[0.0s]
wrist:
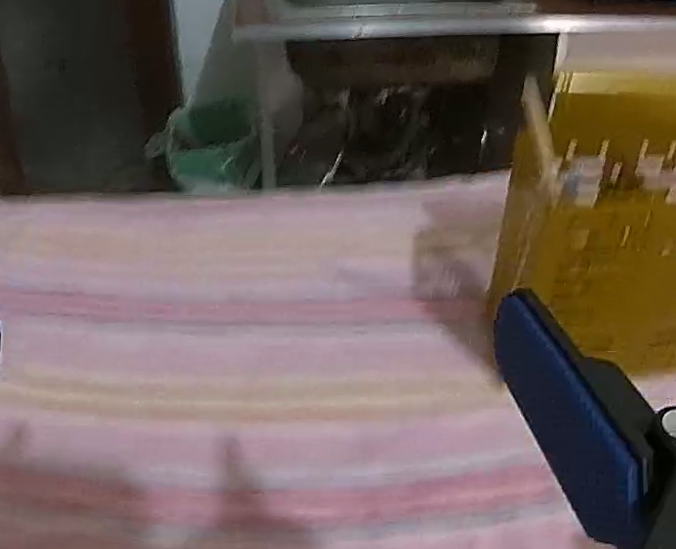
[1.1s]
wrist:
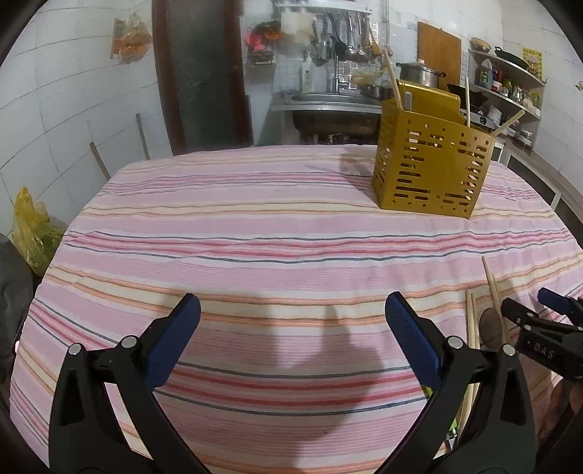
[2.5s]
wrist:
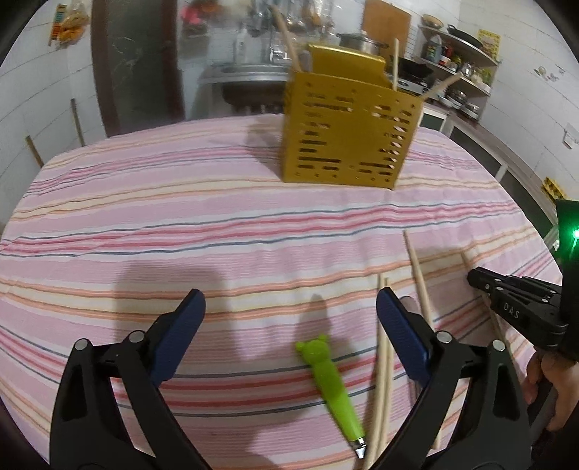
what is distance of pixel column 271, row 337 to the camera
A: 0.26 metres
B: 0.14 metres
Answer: B
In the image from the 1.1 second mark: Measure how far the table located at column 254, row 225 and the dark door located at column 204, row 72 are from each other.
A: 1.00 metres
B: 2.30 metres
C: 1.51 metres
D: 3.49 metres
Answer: C
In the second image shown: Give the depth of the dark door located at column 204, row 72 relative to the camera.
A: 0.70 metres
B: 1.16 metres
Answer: B
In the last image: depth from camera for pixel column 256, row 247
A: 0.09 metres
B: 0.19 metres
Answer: B
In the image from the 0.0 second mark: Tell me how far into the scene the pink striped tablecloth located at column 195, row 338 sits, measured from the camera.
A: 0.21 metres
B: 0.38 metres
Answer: B
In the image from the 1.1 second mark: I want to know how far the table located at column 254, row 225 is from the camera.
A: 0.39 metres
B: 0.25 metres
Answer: B
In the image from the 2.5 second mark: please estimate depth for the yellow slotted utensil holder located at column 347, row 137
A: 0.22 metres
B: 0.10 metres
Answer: A
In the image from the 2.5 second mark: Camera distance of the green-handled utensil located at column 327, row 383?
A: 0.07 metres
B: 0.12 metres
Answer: B
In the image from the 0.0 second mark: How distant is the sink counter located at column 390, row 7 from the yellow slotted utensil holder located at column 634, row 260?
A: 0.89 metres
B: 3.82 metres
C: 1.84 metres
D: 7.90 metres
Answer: A
